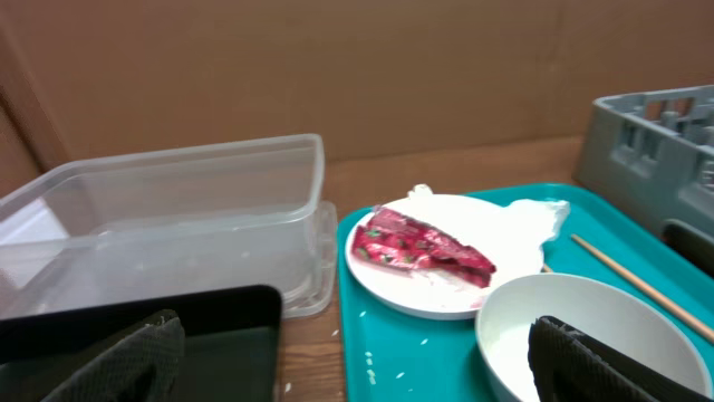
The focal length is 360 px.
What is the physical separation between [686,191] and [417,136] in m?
0.351

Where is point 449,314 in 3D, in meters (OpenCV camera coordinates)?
(0.070, 0.087, 0.281)

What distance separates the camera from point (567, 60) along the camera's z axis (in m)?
0.551

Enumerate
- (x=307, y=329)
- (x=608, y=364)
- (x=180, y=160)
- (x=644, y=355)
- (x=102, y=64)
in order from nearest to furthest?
(x=608, y=364) → (x=644, y=355) → (x=307, y=329) → (x=180, y=160) → (x=102, y=64)

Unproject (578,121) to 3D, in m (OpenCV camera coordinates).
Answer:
(0.367, -0.135, 0.599)

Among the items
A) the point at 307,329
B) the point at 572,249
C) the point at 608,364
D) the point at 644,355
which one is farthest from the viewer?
the point at 572,249

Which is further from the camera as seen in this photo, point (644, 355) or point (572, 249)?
point (572, 249)

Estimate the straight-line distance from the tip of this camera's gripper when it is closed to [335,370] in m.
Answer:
0.202

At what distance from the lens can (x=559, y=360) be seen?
8.3 centimetres

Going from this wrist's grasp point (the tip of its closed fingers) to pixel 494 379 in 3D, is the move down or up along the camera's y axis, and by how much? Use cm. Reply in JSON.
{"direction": "down", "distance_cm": 7.2}

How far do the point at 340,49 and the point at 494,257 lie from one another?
14.35 inches

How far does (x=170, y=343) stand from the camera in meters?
0.089

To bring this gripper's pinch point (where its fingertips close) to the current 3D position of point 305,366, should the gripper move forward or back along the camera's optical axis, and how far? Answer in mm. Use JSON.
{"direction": "forward", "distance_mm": 182}

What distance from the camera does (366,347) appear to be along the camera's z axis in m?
0.284

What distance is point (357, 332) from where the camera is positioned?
296 mm

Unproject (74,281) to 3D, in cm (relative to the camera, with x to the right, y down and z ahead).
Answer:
(-25.1, 7.0, 31.6)

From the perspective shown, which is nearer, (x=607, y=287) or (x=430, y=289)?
(x=607, y=287)

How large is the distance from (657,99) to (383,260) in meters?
0.406

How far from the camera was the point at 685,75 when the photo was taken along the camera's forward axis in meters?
0.572

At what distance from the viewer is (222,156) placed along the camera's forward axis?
43.0 cm

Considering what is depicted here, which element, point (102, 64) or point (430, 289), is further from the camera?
point (102, 64)

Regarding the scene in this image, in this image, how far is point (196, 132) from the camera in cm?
57.1

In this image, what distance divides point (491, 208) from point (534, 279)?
0.437ft

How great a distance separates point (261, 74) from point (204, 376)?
0.413 meters

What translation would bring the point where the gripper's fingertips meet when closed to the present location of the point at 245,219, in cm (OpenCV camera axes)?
(-8.6, -2.1, 18.5)

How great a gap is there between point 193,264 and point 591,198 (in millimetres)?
424

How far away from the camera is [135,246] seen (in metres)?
0.290
